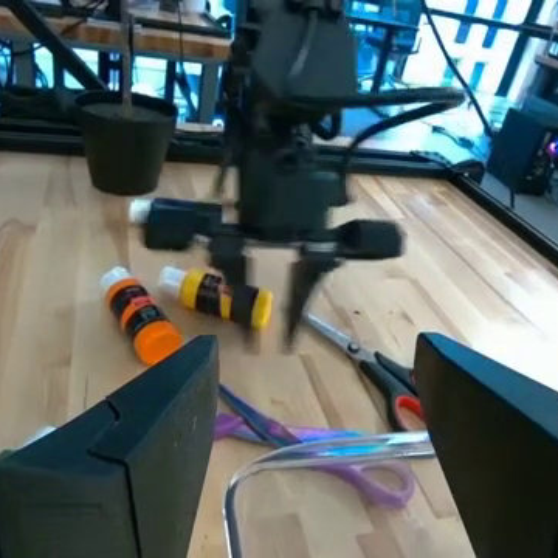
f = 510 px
<question>Gripper needs to face the purple scissors @ (392, 496). What's the shift across and up/down?</question>
<answer>5.9 centimeters right / 19.0 centimeters down</answer>
<question>Measured only along the gripper's pointing direction, how far away from the fingertips is the purple scissors @ (392, 496)?</question>
<answer>15.8 centimeters</answer>
<question>How much do the fingers need to go left or right to get in line with the yellow paint bottle @ (244, 307)?</question>
<answer>4.4 centimeters left</answer>
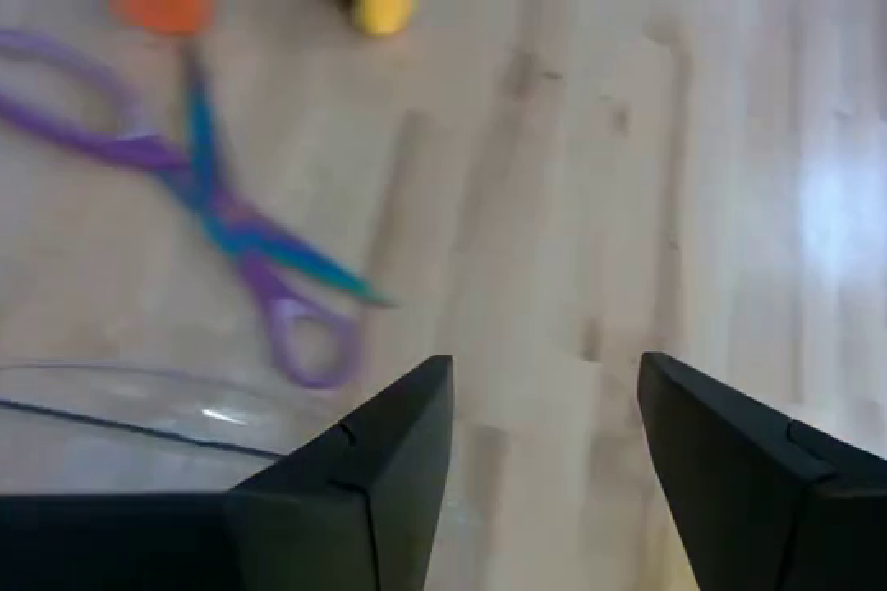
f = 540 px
<question>Measured only along the gripper's pointing direction, how far away from the fingertips is the purple scissors?</question>
<answer>14.1 centimeters</answer>
<question>How much do the fingers need to go left or right to get in line with the purple scissors?</question>
<answer>12.6 centimeters left</answer>
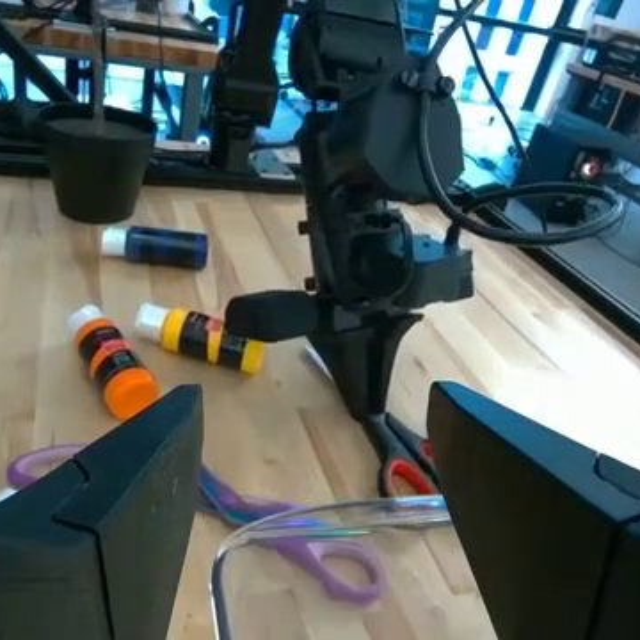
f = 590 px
<question>Measured only along the gripper's pointing direction, how far away from the fingertips is the purple scissors @ (239, 509)?</question>
<answer>18.0 centimeters</answer>
<question>How much do the fingers need to go left or right to get in line with the purple scissors @ (239, 509)?</question>
<answer>3.3 centimeters left</answer>
